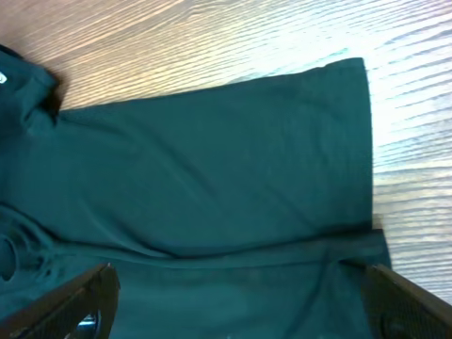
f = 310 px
end effector to the fabric at (199, 187) axial: 9.0 inches.
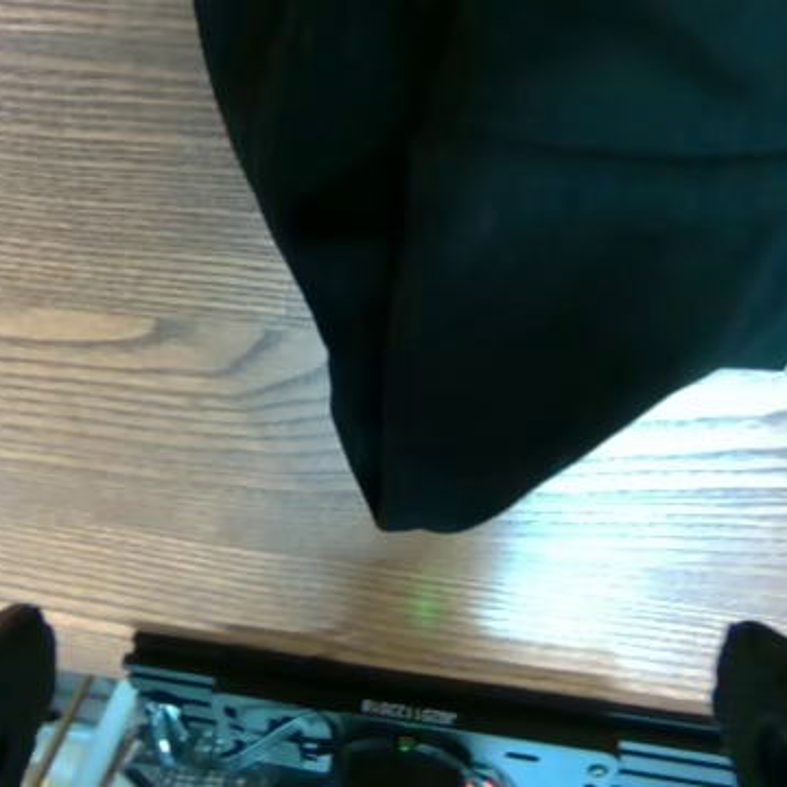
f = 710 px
end effector to the fabric at (608, 197) axial: 4.5 inches.
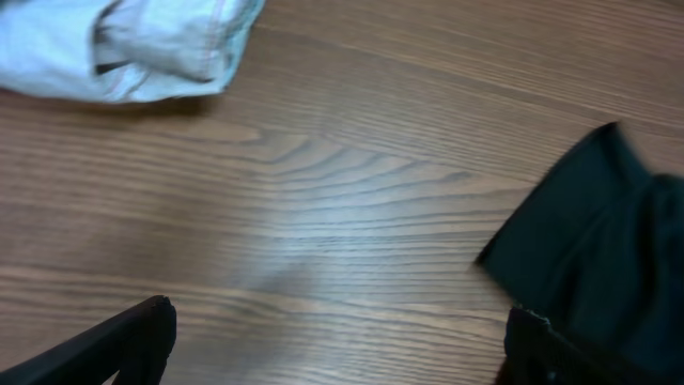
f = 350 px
end effector to the fabric at (110, 51) axial: 4.6 inches.
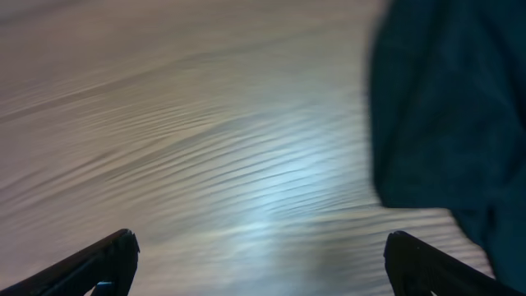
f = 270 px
end effector to the fabric at (448, 77) axial: 7.5 inches.
